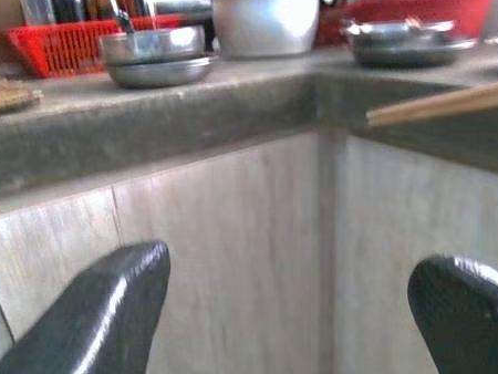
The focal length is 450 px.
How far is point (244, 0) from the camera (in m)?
0.775
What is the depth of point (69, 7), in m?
0.776
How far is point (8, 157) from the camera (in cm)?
46.0
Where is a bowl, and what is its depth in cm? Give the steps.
Location: (263, 19)
Opposite edges: (215, 23), (317, 15)
Apparent size = √((317 − 215)² + (23 − 15)²) = 102 px
Actual size ≈ 19.1 cm
Distance = focal length × actual size / apparent size = 450 × 19.1 / 102 = 84.3 cm
